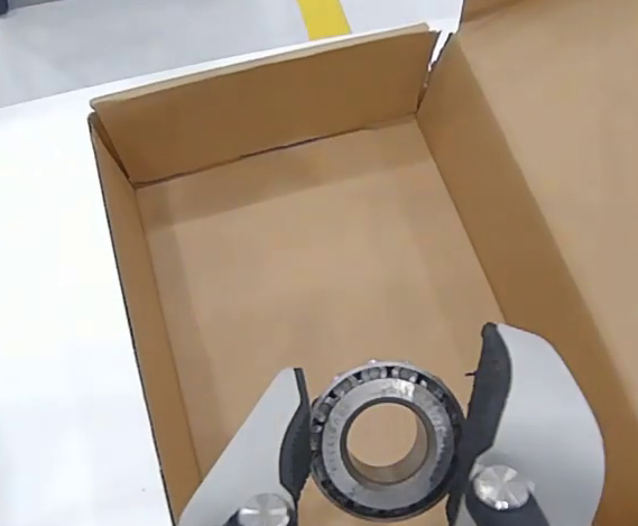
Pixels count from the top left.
Q: Report the depth value at the spot at <607, 230>. Answer in mm. Reply in plain English.
A: The scene depth at the spot at <607, 230> is 264 millimetres.
Q: What's the depth to the spot at <221, 187>? Answer in mm. Reply in plain English.
A: The estimated depth of the spot at <221, 187> from the camera is 377 millimetres.
Q: Camera-to-spot at <44, 57> range? Answer in mm. Reply in plain English.
A: The range from the camera to the spot at <44, 57> is 1325 millimetres.
Q: From where this photo was taken, how far away is the spot at <549, 51>? Answer in mm. Reply in plain English.
A: The spot at <549, 51> sits 316 millimetres from the camera.
Q: 200 millimetres: is the spot at <74, 165> farther than that from the camera? (yes/no)
A: yes
Q: Quick one: depth of the spot at <98, 92>? Answer in mm. Reply in plain English.
A: The spot at <98, 92> is at a depth of 425 millimetres.
Q: Give me the depth of the spot at <49, 26>. Answer in mm. Reply in plain English.
A: From the viewpoint of this photo, the spot at <49, 26> is 1373 millimetres away.
Q: Roughly how far is the spot at <49, 26> from the spot at <221, 187> in the actual scene? Answer in mm. Reply in plain English.
A: The segment joining the spot at <49, 26> and the spot at <221, 187> has a length of 1237 millimetres.
